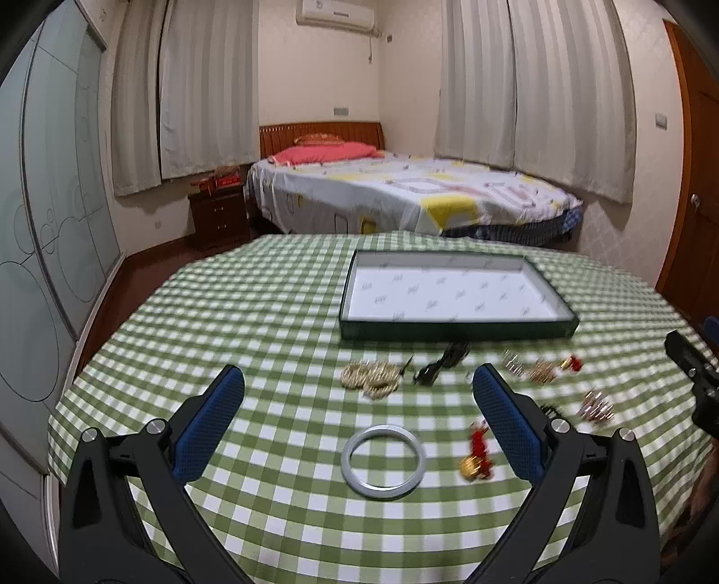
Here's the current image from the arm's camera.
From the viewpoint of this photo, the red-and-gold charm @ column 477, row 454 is 0.187 metres away.
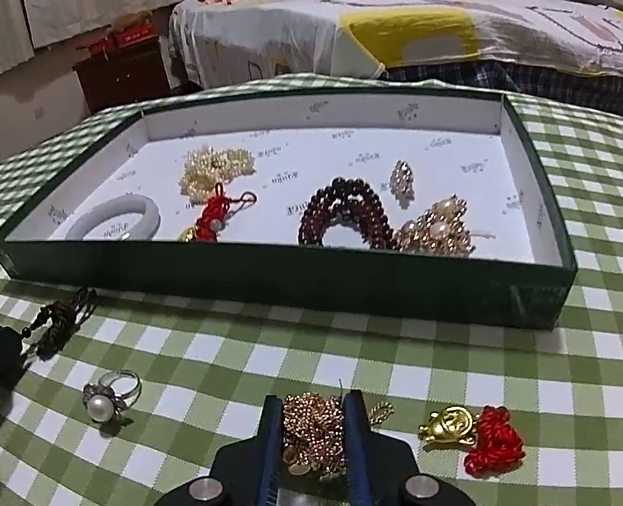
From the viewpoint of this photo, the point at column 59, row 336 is 0.190 metres away.
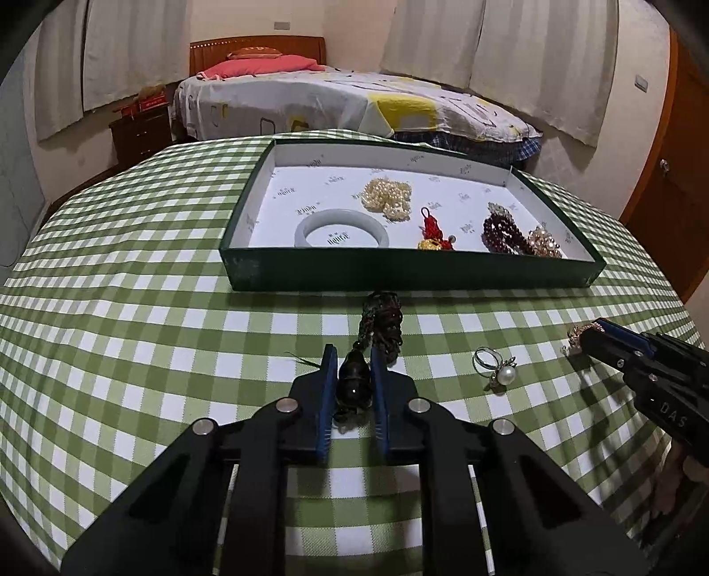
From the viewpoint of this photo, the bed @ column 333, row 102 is 0.508 metres away.
